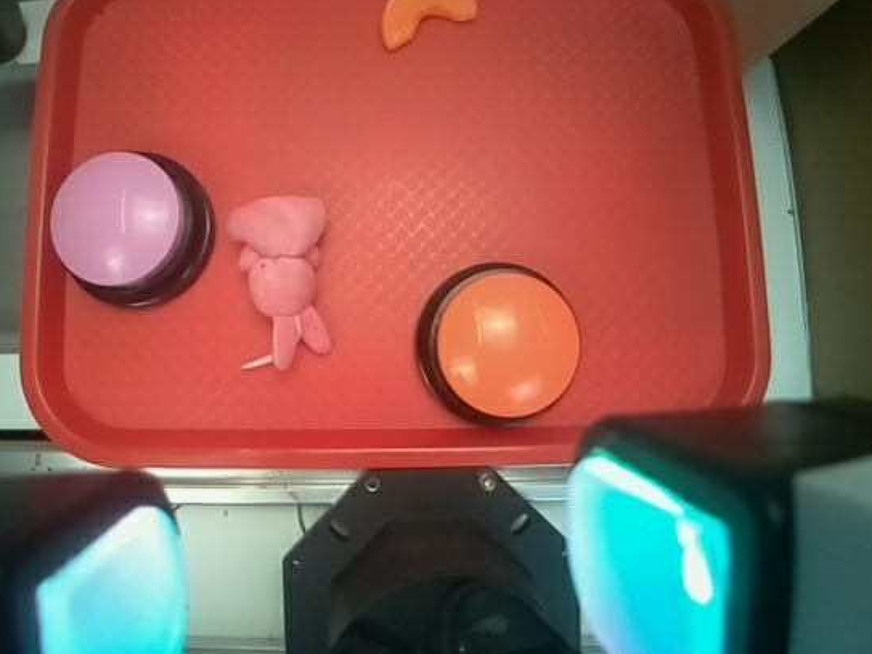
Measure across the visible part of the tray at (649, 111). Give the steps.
Actual size ≈ 42.2 cm
Opposite edges: (29, 204), (757, 204)
Apparent size = 757 - 29 = 728 px
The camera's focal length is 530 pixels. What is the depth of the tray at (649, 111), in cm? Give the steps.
Distance = focal length × actual size / apparent size = 530 × 42.2 / 728 = 30.7 cm
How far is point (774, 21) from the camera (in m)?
0.294
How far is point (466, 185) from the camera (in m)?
0.308
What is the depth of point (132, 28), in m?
0.314
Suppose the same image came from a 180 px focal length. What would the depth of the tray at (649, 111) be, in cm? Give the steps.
Distance = focal length × actual size / apparent size = 180 × 42.2 / 728 = 10.4 cm
